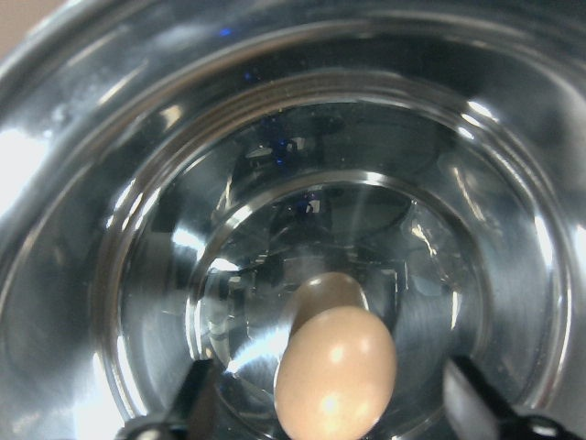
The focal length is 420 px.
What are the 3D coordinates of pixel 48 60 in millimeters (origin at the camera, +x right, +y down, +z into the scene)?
(-53, -35, 91)

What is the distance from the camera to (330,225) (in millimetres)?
184

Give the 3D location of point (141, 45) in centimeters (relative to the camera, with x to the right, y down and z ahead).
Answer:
(-3.7, -4.2, 10.2)

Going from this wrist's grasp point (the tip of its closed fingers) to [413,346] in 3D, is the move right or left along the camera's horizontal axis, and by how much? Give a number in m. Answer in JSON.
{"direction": "right", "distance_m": 0.042}

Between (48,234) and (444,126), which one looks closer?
(48,234)

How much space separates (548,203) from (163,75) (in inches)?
5.66

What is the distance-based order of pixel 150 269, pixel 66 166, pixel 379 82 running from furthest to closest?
pixel 150 269 > pixel 379 82 > pixel 66 166

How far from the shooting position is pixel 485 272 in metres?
0.187

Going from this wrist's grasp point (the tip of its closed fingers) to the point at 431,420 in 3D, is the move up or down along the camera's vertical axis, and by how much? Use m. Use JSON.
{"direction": "down", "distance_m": 0.037}

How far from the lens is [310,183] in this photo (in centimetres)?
17.8

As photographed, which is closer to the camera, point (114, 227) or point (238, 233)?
point (114, 227)

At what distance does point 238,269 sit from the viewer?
0.604 feet

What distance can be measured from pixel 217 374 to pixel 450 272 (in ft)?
0.375

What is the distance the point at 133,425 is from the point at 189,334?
7.2cm

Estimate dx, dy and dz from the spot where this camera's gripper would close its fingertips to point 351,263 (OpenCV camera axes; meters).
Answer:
(0.012, -0.039, 0.027)

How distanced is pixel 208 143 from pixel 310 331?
79 millimetres

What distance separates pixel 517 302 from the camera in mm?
182

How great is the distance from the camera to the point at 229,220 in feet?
0.585

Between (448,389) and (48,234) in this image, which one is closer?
(48,234)

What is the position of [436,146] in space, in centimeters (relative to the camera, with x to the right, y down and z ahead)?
(5.5, -2.9, 16.5)

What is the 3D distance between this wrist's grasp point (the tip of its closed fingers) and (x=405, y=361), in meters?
0.053

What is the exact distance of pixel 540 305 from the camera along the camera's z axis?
17.7 cm

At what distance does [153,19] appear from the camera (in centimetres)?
9.6

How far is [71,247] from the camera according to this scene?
0.447 feet

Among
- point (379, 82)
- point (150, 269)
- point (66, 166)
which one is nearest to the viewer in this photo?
point (66, 166)

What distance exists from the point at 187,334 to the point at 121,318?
2.9 cm

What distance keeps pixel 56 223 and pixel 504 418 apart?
13.5 centimetres
